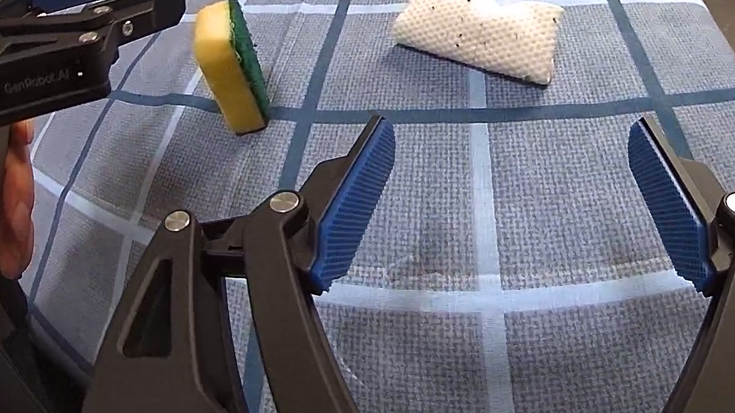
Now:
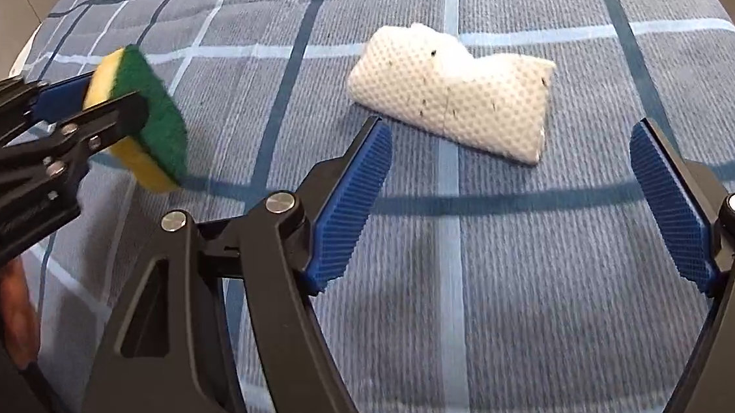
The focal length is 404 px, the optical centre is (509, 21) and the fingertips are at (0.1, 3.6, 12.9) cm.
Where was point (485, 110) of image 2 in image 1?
[509, 40]
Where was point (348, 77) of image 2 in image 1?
[393, 23]
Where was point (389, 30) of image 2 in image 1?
out of view
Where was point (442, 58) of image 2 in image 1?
[476, 3]
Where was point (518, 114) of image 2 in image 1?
[535, 43]
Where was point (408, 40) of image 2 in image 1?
out of view
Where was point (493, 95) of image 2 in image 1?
[516, 29]
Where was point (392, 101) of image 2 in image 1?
[433, 37]
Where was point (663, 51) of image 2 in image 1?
[645, 15]
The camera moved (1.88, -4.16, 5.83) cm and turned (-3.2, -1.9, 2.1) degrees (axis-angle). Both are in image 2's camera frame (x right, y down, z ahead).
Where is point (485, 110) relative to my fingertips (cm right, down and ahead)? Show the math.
Match in image 1: (509, 40)
Lens distortion: small
With the camera's turn undone = (509, 40) rotated by (3.2, 1.9, -2.1) degrees = (523, 17)
Disparity in y = 17 - 110 = -93 px
Pixels from centre = 17 - 21 = -4 px
Depth = (focal length * move down - pixels from centre * move ahead) / disparity = (404 * (-4.16) - (-4) * 5.83) / (-93) = (-1680.64 - (-23.32)) / (-93) = -1657.32 / (-93) = 17.8 cm
Right of the camera = (x - centre x) * depth / focal length = (485 - 509) * 17.8 / 404 = -1.1 cm
Down from the camera = (y - centre y) * depth / focal length = (110 - 21) * 17.8 / 404 = 3.9 cm
From the fingertips = (right, down, depth) - fingertips = (-1.1, 3.9, 17.8) - (0.1, 3.6, 12.9) = (-1.2, 0.3, 4.9) cm
Between the fingers? no
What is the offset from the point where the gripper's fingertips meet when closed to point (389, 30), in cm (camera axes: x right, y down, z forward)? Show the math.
Match in image 1: out of view, so can't triangulate
Depth by eye: about 21.0 cm
Right of the camera: about -6.4 cm
Down from the camera: about 0.5 cm
From the fingertips = (right, down, depth) - fingertips = (-6.4, 0.5, 21.0) - (0.1, 3.6, 12.9) = (-6.5, -3.1, 8.1) cm
Between the fingers? no
